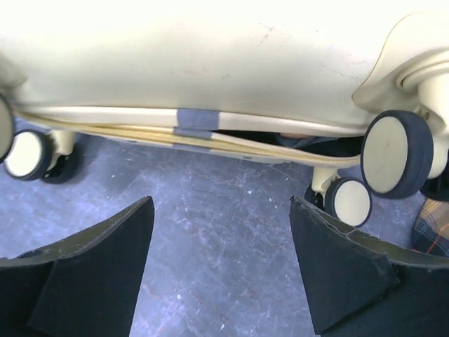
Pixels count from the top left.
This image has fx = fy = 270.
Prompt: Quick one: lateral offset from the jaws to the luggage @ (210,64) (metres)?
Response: left by 0.005

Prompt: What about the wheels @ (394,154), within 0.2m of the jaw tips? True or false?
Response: True

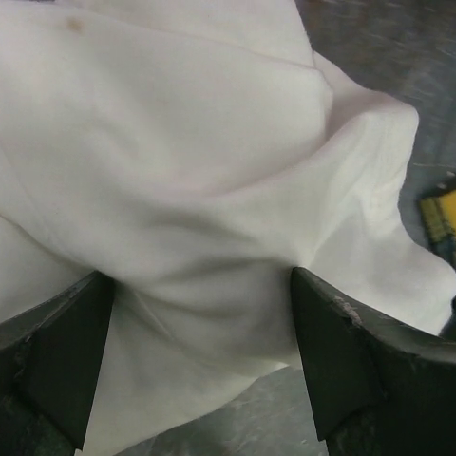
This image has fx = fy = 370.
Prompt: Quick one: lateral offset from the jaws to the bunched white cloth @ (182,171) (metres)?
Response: left by 0.006

